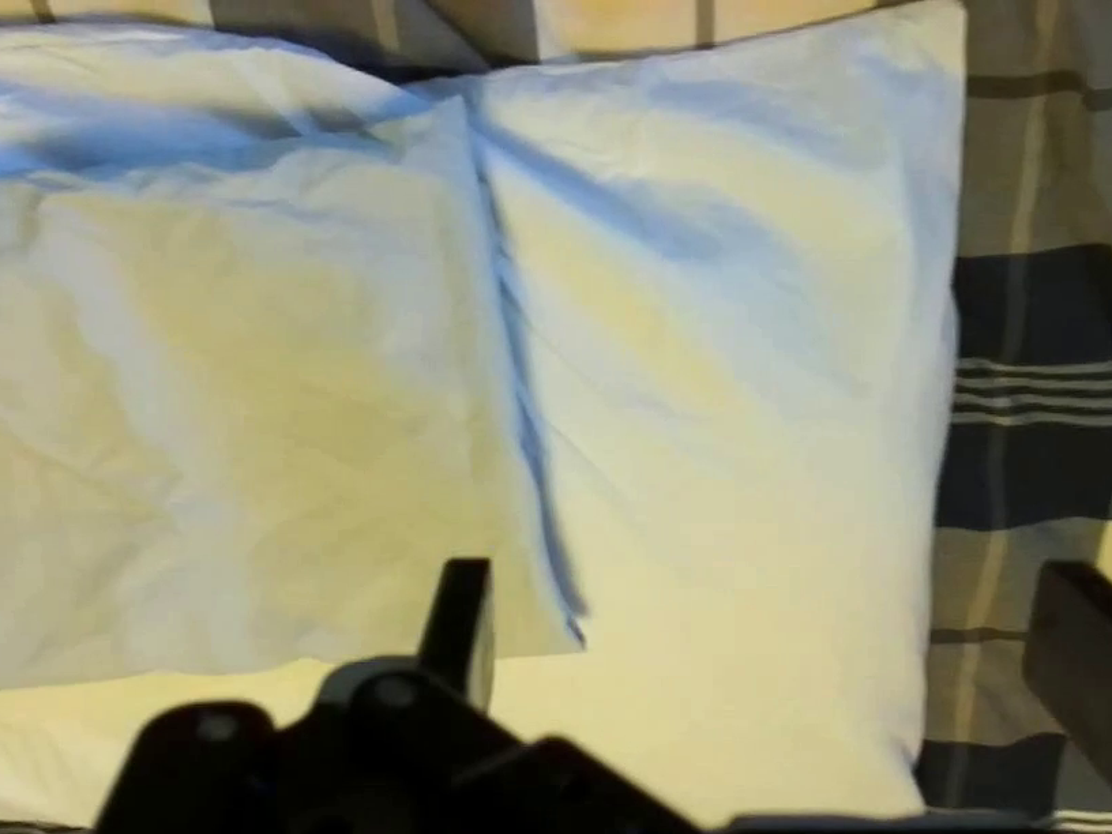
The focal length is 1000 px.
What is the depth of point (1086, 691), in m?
0.142
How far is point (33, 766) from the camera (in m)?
0.559
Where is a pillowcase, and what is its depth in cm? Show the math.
Location: (102, 399)
Endpoints: (72, 173), (149, 670)
Apparent span = √((149 − 72)² + (670 − 173)²) = 503 px
Actual span ≈ 23.2 cm
Depth = focal length × actual span / apparent span = 1000 × 23.2 / 503 = 46.1 cm
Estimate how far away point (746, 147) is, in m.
0.441
